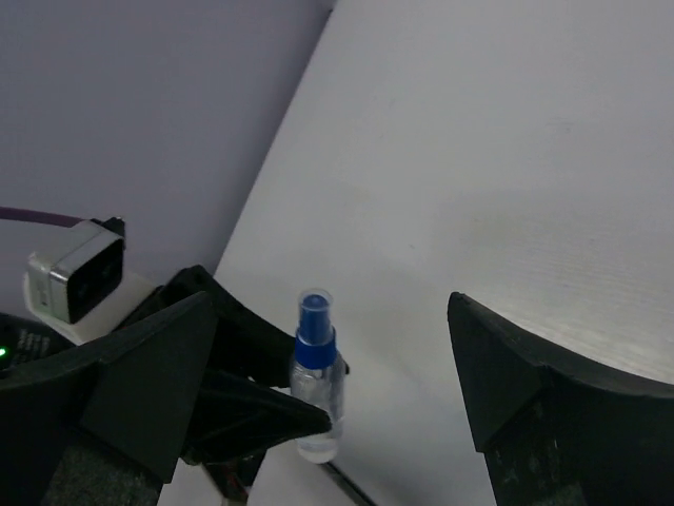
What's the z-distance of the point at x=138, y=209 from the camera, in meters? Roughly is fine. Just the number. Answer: 0.72
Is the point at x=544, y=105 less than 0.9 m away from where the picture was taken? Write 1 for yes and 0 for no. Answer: 1
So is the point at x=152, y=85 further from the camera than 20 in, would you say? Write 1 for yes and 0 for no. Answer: 1
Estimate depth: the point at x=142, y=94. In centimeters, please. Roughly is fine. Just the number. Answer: 70
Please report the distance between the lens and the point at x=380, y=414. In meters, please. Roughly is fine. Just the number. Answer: 0.40
